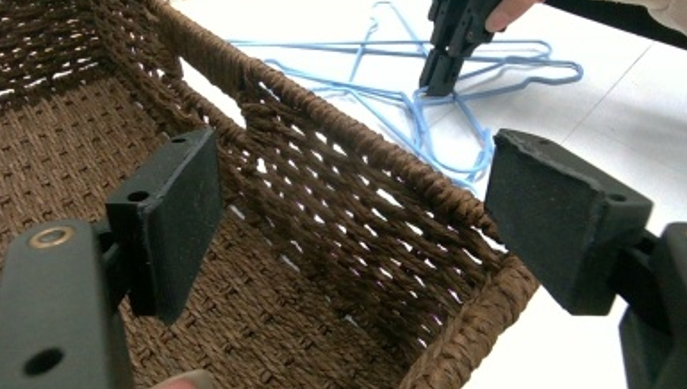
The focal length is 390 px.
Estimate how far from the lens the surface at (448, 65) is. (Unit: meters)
0.344
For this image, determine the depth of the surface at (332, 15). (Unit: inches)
18.7
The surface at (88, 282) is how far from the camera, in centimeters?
5.8
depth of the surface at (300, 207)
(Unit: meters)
0.197
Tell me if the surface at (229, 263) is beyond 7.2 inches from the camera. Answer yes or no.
Yes
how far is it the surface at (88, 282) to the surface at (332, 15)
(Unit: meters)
0.479
